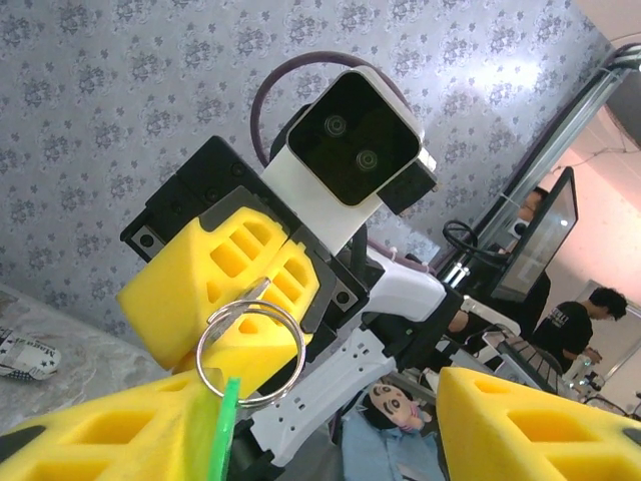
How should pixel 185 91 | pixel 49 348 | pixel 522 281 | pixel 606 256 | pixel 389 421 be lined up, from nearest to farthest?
pixel 49 348 → pixel 185 91 → pixel 522 281 → pixel 389 421 → pixel 606 256

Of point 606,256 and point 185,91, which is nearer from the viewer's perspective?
point 185,91

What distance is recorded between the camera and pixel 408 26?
0.655 m

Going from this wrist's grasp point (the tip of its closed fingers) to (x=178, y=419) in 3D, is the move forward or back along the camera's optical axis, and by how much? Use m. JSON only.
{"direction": "back", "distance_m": 0.026}

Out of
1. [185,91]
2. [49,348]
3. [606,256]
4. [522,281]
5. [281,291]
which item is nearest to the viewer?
[281,291]

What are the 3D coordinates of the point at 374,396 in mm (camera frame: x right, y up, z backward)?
(120, -382, -964)

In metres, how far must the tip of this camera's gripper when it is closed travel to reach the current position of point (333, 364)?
0.435

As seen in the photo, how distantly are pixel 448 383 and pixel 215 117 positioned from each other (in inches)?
26.15

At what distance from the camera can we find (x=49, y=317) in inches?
25.20

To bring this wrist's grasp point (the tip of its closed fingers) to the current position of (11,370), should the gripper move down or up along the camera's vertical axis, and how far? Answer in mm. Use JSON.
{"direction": "down", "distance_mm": 132}

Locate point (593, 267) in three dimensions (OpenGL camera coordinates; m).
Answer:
(2.221, -0.215, -3.223)

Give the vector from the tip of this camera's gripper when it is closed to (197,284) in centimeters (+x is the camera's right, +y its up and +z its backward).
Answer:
(-3.4, 2.4, -0.8)

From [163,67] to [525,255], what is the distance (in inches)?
26.02

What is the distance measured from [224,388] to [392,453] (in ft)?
3.022

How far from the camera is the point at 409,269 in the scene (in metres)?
0.448

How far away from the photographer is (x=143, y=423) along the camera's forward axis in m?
0.071

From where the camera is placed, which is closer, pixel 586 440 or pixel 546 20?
pixel 586 440

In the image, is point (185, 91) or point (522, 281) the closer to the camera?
point (185, 91)

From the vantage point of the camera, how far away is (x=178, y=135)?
666 millimetres

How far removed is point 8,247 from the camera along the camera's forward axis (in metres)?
0.687

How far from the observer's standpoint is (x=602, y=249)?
3178 mm

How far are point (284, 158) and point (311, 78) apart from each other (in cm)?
54.5

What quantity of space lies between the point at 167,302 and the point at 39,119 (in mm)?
711

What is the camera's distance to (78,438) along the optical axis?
0.062 meters

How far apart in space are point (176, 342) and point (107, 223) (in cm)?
70.0

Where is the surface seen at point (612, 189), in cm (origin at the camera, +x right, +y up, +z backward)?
(222.7, 39.7, -301.4)

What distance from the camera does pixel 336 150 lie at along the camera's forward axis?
0.523ft
